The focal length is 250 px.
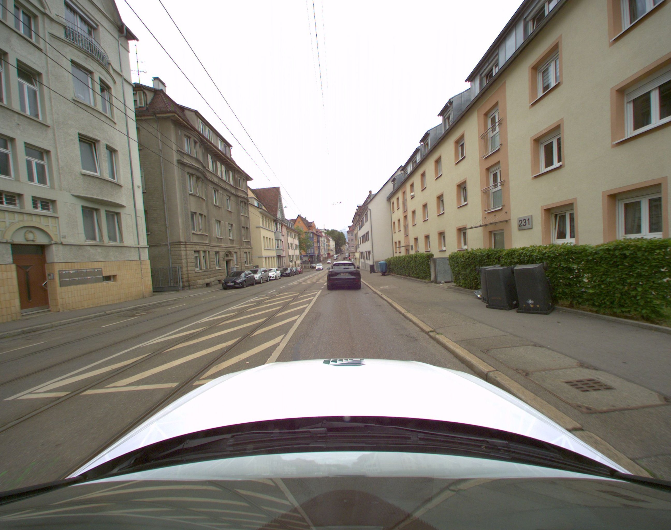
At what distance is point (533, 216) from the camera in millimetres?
9499

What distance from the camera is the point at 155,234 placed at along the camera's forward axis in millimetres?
19540

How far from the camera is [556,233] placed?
8976 mm

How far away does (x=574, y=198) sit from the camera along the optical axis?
25.7 feet

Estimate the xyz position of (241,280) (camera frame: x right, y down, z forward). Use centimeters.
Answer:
(-814, 142, 2073)

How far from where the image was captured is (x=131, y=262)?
14.2 meters

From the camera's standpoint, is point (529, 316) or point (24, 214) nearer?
point (529, 316)

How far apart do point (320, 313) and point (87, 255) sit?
1217 cm

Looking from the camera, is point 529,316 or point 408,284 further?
point 408,284

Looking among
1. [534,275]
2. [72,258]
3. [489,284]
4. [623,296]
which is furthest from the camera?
[72,258]

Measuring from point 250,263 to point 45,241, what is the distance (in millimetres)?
23395

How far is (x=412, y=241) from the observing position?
25483 millimetres

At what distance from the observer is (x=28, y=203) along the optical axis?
9.70m

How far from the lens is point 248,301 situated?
11576 millimetres

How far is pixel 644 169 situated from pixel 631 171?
27cm

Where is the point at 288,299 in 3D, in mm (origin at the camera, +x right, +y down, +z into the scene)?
(-2385, 1632, 11534)

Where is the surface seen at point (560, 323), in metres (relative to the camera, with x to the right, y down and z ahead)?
(3.96, 1.06, 4.51)

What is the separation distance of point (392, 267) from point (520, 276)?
59.0 ft

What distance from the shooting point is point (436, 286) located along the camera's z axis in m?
12.1

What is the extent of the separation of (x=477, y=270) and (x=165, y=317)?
10654 millimetres

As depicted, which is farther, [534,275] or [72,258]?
[72,258]

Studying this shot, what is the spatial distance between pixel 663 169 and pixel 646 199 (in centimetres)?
86

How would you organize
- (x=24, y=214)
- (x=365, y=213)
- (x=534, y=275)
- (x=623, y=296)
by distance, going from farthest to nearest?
(x=365, y=213), (x=24, y=214), (x=534, y=275), (x=623, y=296)
